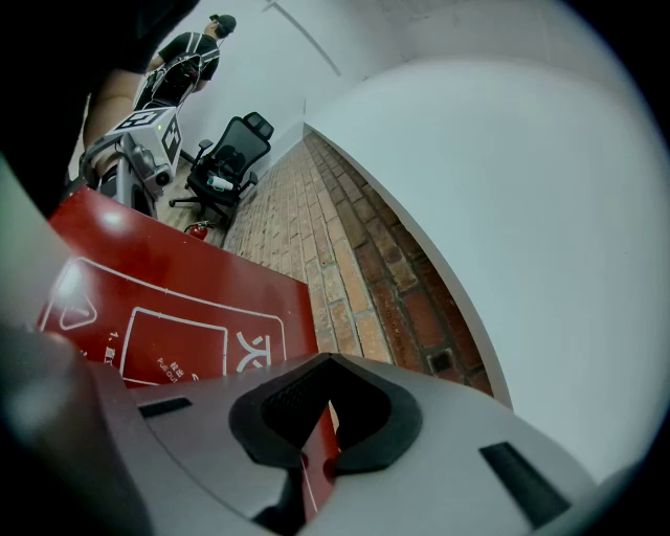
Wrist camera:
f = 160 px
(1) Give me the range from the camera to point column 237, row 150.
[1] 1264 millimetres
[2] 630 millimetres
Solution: 1
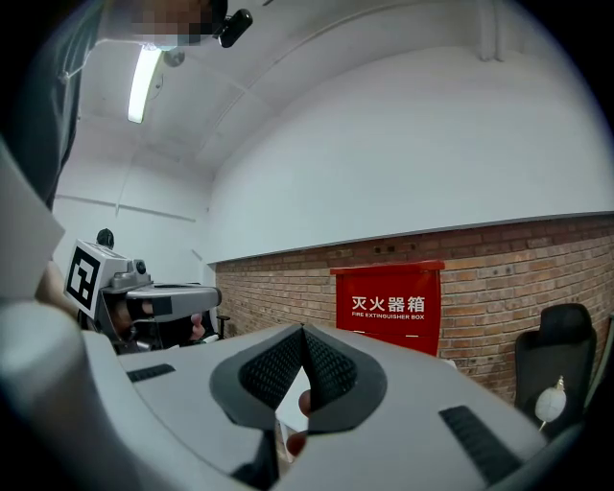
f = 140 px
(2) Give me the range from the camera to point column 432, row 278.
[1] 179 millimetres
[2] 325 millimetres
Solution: 2
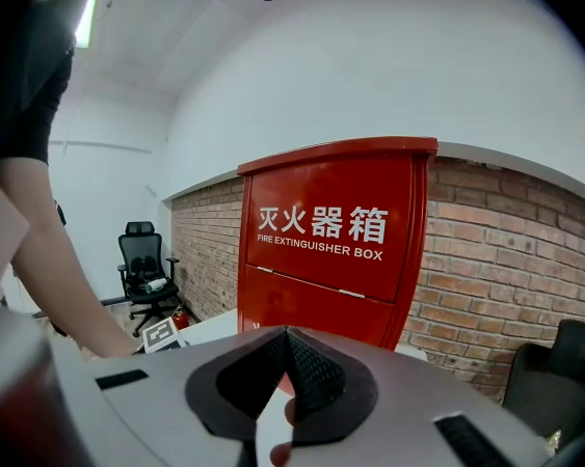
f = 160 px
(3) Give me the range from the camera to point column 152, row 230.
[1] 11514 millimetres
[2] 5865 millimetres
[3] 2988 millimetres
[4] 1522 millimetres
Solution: 4
